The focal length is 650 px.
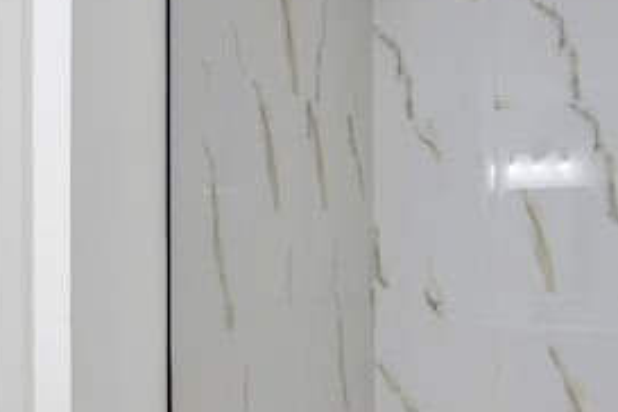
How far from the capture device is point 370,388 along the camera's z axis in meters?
2.13

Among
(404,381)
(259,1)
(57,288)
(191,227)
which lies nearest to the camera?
(57,288)

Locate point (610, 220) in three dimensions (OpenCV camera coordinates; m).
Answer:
(0.84, 0.05, 1.82)

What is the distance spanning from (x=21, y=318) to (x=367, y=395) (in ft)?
3.65

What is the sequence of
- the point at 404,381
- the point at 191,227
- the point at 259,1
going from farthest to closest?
the point at 404,381 → the point at 259,1 → the point at 191,227

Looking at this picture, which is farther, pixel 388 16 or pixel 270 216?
pixel 388 16

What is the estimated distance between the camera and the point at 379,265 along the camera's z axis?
219cm

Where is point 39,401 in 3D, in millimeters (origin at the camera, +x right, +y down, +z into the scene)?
(-507, 371, 1193)

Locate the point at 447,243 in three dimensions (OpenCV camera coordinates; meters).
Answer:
(0.44, 0.13, 2.07)

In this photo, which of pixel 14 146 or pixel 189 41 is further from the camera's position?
pixel 14 146

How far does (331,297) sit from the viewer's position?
1951 millimetres

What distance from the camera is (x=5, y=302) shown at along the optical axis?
189cm

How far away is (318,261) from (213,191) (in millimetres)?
477

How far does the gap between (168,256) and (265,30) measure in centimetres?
69

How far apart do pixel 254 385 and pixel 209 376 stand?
0.18 meters

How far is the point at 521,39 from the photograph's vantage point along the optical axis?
1.99m

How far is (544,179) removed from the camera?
192 centimetres

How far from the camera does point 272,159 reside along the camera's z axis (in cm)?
175

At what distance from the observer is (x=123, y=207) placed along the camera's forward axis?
1.31m

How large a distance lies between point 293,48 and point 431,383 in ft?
3.67

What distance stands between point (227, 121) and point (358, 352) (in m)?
0.90

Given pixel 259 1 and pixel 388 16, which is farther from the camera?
pixel 388 16

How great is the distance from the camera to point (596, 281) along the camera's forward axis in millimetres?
1820
